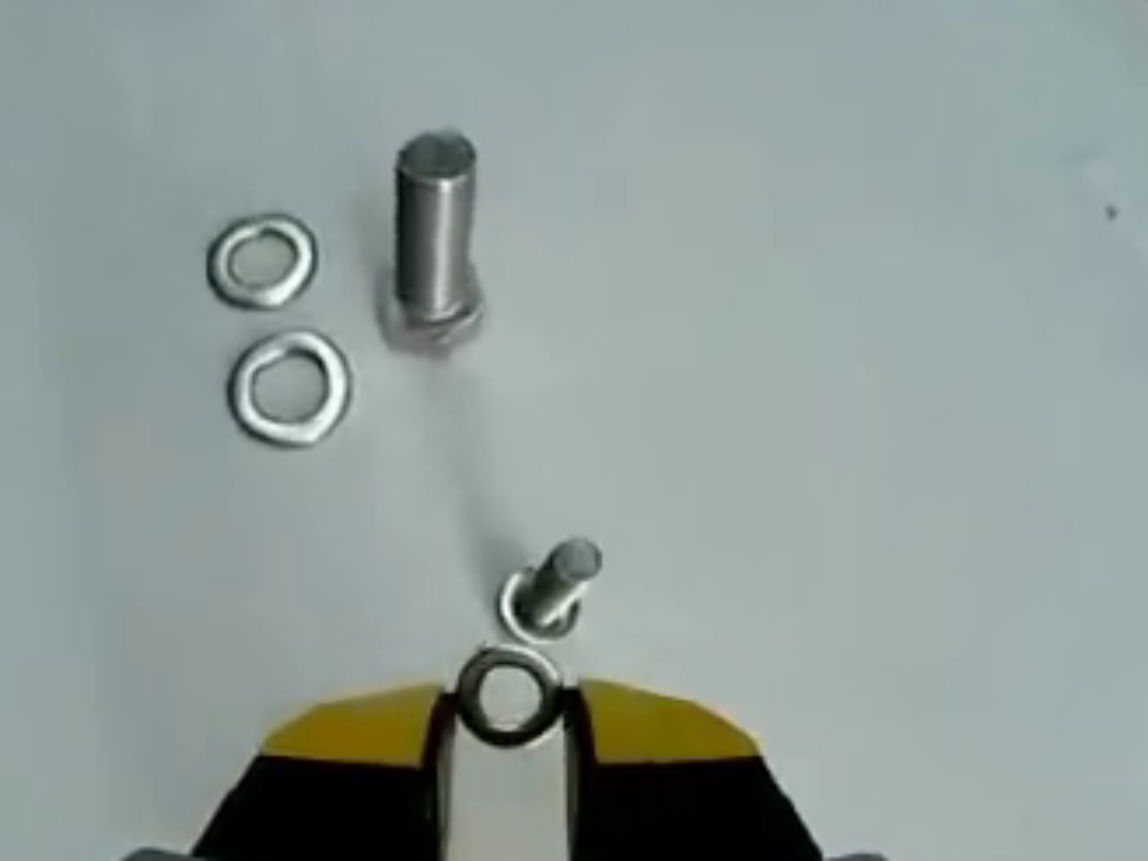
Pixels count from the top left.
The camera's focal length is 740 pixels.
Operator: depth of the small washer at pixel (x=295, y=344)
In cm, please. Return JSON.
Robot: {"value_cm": 21.5}
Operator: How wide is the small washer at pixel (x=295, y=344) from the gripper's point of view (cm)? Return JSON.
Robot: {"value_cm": 3.5}
